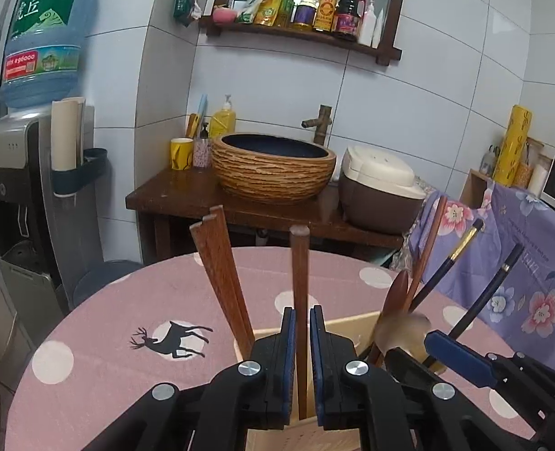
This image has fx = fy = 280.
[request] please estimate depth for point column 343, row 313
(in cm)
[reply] 42.0 centimeters
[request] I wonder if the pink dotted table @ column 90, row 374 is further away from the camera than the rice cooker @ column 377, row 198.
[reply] No
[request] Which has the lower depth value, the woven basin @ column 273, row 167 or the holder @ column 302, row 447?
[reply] The holder
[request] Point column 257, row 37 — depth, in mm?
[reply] 900 millimeters
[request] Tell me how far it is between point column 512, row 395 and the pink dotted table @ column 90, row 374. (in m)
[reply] 0.404 meters
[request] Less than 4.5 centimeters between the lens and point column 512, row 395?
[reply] No
